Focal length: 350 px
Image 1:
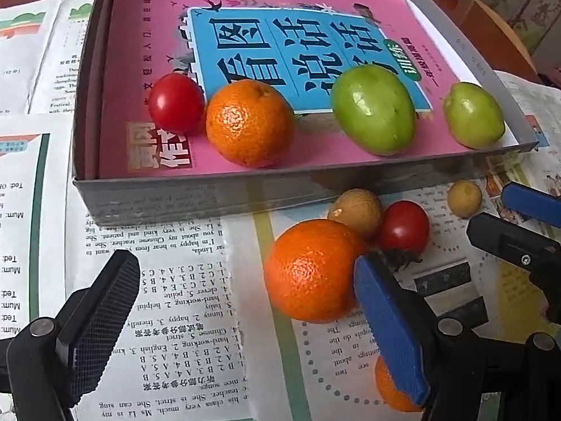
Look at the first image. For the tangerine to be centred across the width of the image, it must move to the left.
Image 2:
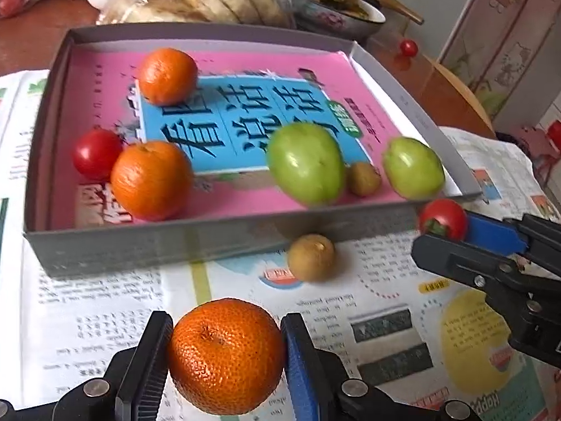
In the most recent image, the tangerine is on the left.
